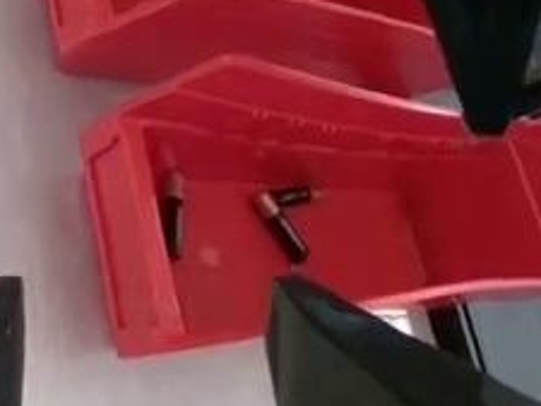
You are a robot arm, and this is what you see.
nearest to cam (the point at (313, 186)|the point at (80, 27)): The point at (80, 27).
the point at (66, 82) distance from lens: 0.361 metres.
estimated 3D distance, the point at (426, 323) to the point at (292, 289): 0.444 metres.
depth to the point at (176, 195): 0.383 metres.
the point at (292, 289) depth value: 0.104 metres.
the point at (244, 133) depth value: 0.357 metres.
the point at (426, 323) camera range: 0.533 metres.
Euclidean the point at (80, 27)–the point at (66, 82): 0.047 metres.
